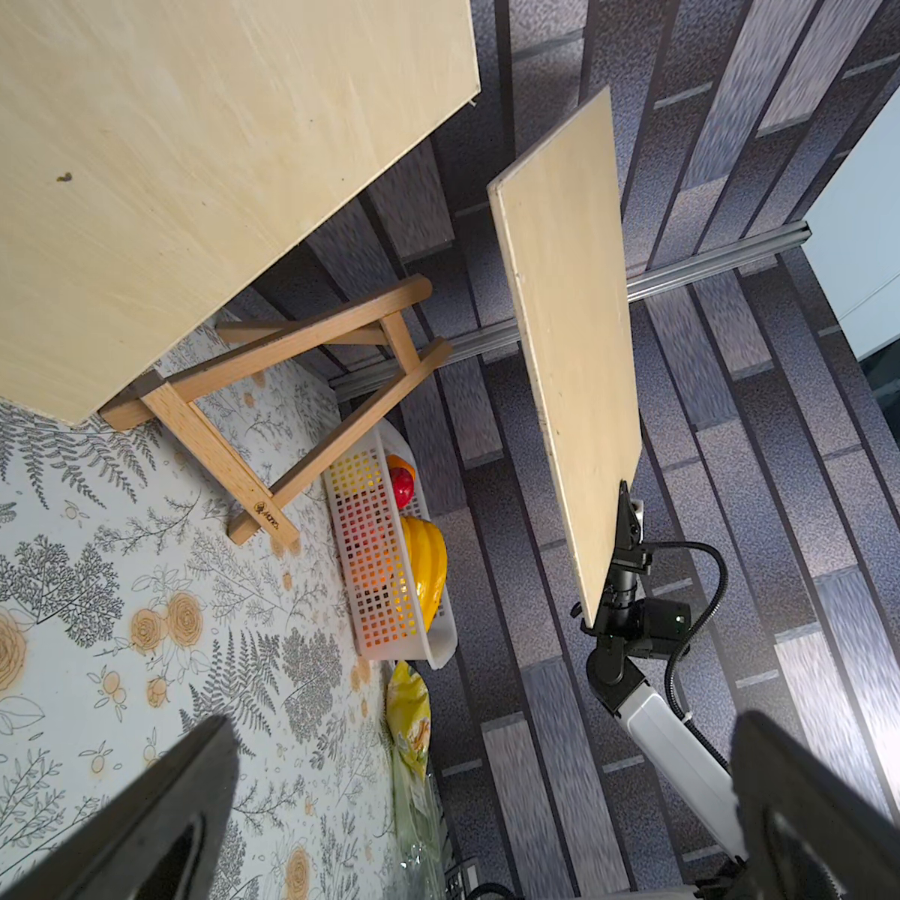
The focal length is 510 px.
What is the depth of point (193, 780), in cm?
8.5
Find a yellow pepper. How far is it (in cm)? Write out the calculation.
Pixel: (423, 535)
Opposite edges: (419, 519), (438, 606)
Span in pixels = √((438 − 419)² + (606 − 519)²) = 89 px
True span ≈ 13.6 cm
Depth = focal length × true span / span in pixels = 510 × 13.6 / 89 = 77.9 cm
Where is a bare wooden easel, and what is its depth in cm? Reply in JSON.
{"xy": [363, 323], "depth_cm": 44.3}
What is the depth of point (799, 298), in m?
0.95
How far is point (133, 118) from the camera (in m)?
0.20
